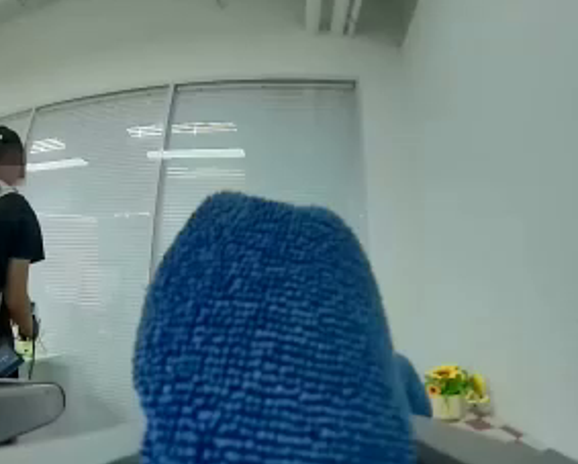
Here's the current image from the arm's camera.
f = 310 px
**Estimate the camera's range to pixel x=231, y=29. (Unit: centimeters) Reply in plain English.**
I'd say 173 centimetres.

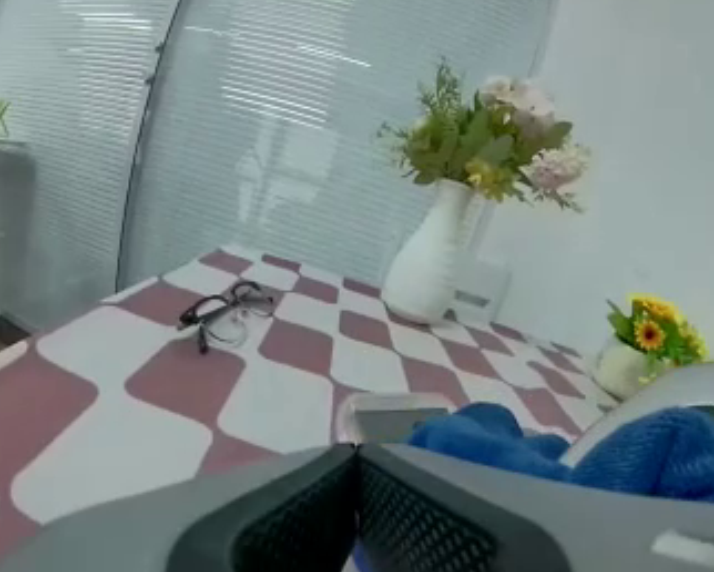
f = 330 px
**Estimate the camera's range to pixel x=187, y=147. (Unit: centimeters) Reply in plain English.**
I'd say 88 centimetres.

